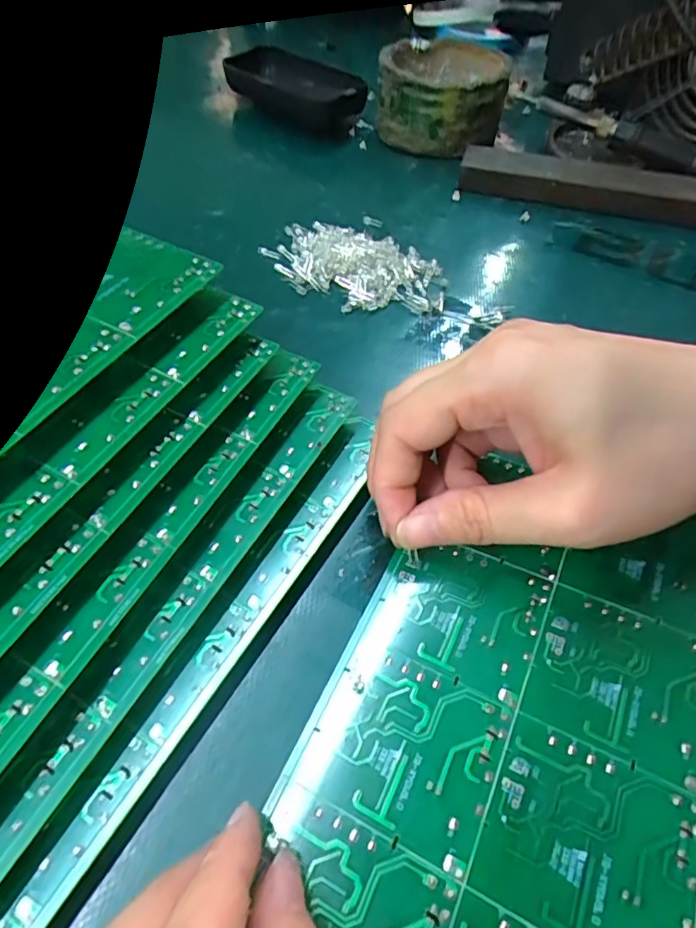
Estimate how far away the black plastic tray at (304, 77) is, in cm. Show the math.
Opposite edges: (223, 61), (363, 110)
Actual size: about 10.4 cm
Size in the image = sqrt((363 - 223)^2 + (110 - 61)^2) = 148 px
Focal length: about 540 px
Depth = focal length * actual size / size in the image = 540 * 10.4 / 148 = 37.9 cm
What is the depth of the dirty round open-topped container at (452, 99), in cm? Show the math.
Opposite edges: (377, 98), (506, 98)
Actual size: about 8.6 cm
Size in the image = 506 - 377 = 129 px
Depth = focal length * actual size / size in the image = 540 * 8.6 / 129 = 36.0 cm
